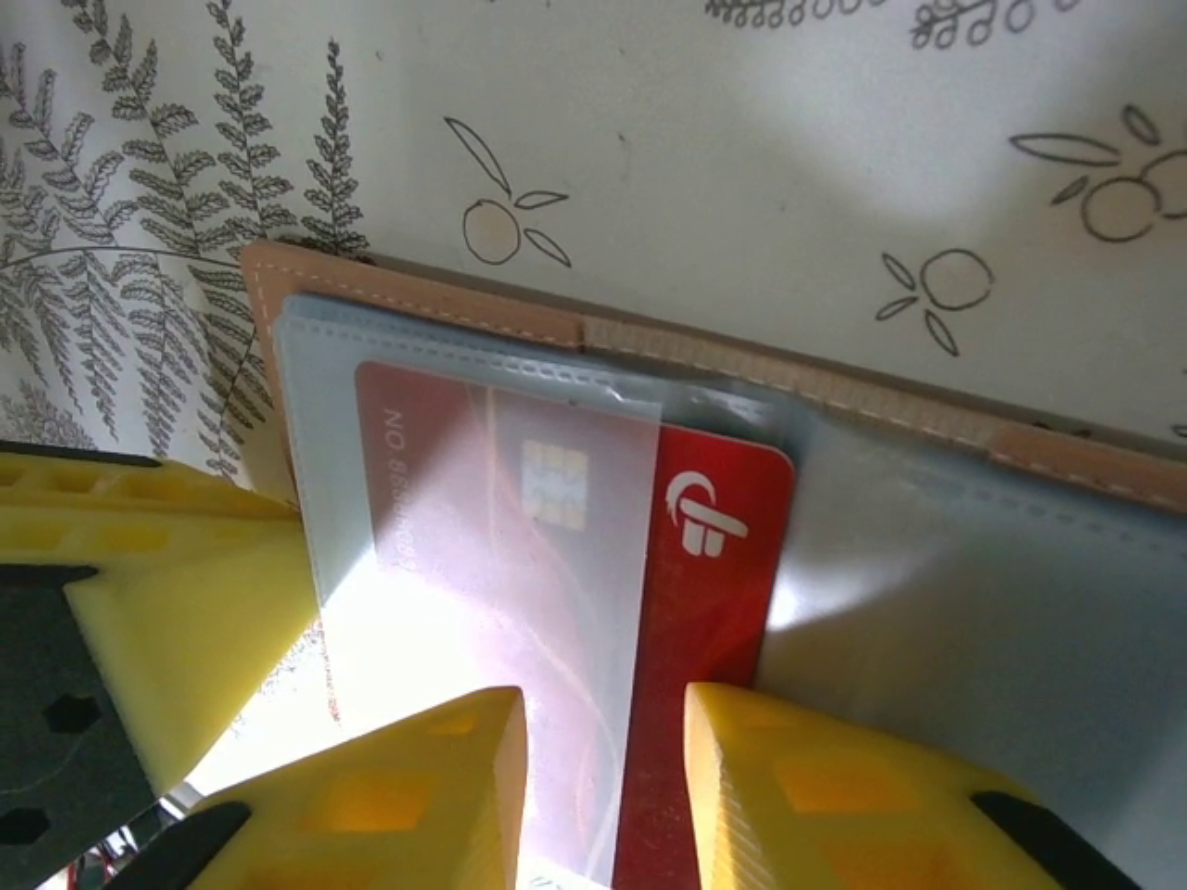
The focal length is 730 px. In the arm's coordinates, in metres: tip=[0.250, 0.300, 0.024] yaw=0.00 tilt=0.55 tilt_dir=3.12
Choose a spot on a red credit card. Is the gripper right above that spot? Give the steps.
Red credit card: at (724, 490)
Where the gripper would land: (633, 687)
Gap right in the picture ≈ 0.011 m
Gap up in the picture ≈ 0.033 m
Picture right, in the arm's axes = (cos(yaw), sin(yaw)) = (cos(0.00), sin(0.00)) = (1.000, 0.000)
Picture up, in the arm's axes = (-sin(yaw), cos(yaw)) = (0.000, 1.000)
Move = gap right × picture right + gap up × picture up = 0.011 × (1.000, 0.000) + 0.033 × (0.000, 1.000) = (0.011, 0.033) m
New position = tip + move = (0.250, 0.300) + (0.011, 0.033) = (0.261, 0.333) m
Distance to move = √(0.011² + 0.033²) = 0.035 m
Lined up (within 0.02 m)? 0.035 ≥ 0.02, so no
